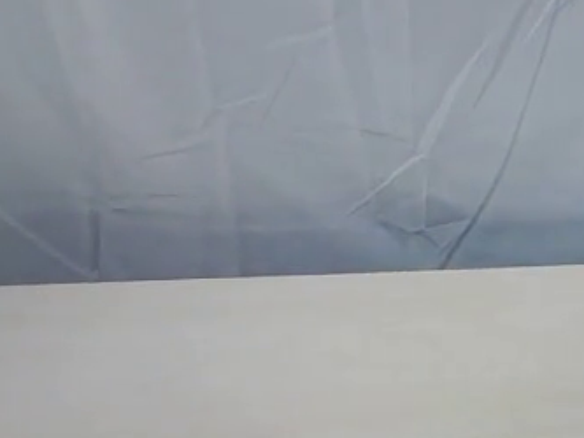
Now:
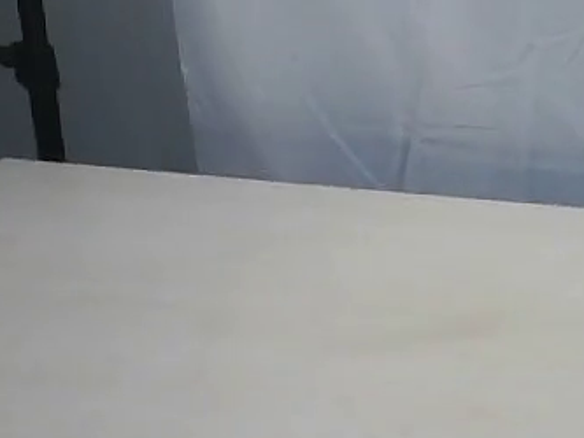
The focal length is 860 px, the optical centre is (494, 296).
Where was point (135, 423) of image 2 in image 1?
out of view
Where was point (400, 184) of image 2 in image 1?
[96, 260]
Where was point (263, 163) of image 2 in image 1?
out of view
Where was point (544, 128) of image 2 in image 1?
[248, 190]
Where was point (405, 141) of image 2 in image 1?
[94, 215]
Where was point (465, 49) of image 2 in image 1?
[143, 117]
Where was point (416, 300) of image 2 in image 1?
[99, 433]
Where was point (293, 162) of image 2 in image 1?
out of view
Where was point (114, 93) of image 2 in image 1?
out of view
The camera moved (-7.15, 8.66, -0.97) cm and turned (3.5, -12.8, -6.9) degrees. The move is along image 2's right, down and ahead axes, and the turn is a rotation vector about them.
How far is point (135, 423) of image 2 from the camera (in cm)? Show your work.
Match in image 1: out of view, so can't triangulate
Depth by eye ≈ 42.5 cm
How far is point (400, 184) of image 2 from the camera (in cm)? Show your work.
Match in image 1: (96, 260)
Lens distortion: small
Without the rotation = (96, 260) rotated by (-3.5, 12.8, 6.9) degrees = (314, 280)
Shift in y = 280 - 184 = 96 px
Pixels from centre = 280 - 296 = -16 px
Depth = (focal length * move down - pixels from centre * move ahead) / shift = (860 * 8.66 - (-16) * (-0.97)) / 96 = (7447.6 - 15.52) / 96 = 7432.08 / 96 = 77.4 cm
